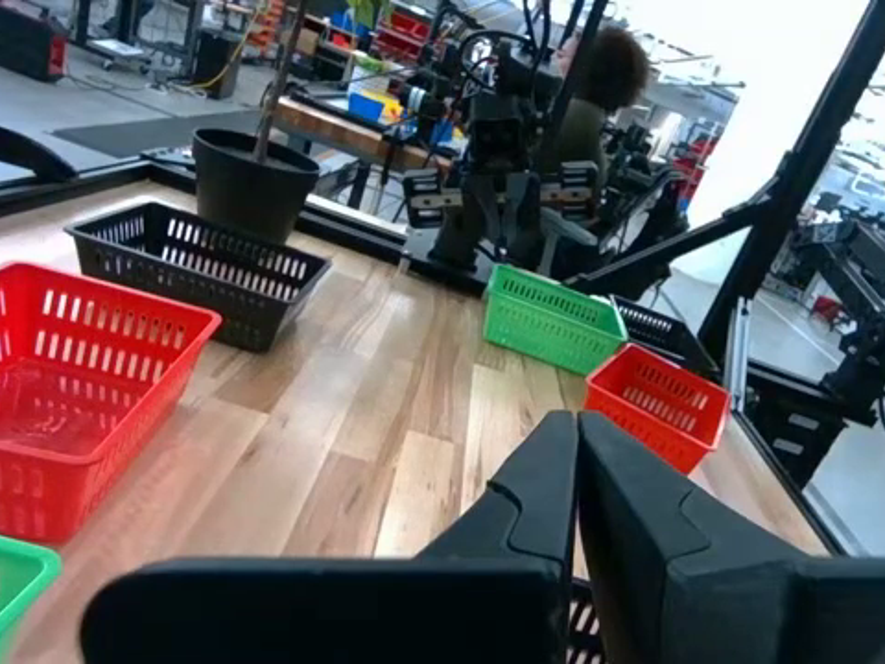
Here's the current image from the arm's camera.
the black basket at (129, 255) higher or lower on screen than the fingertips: higher
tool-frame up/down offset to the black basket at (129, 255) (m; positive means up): -0.04
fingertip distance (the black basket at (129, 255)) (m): 0.45
